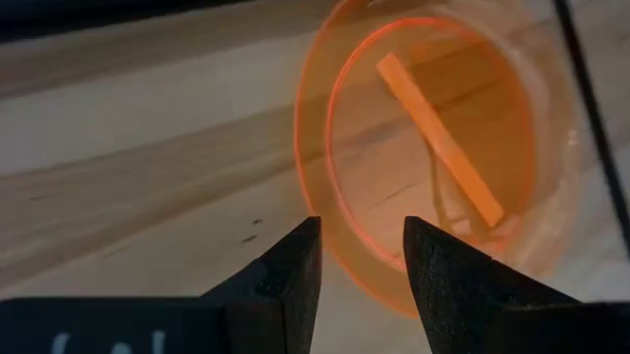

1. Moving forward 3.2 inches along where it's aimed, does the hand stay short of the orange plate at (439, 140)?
No
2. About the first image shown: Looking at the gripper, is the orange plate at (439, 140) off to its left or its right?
right
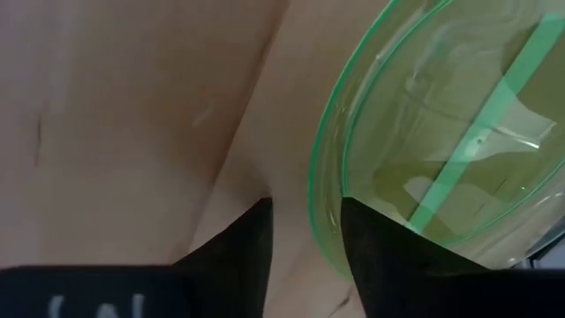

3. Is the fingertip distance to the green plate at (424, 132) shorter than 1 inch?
No
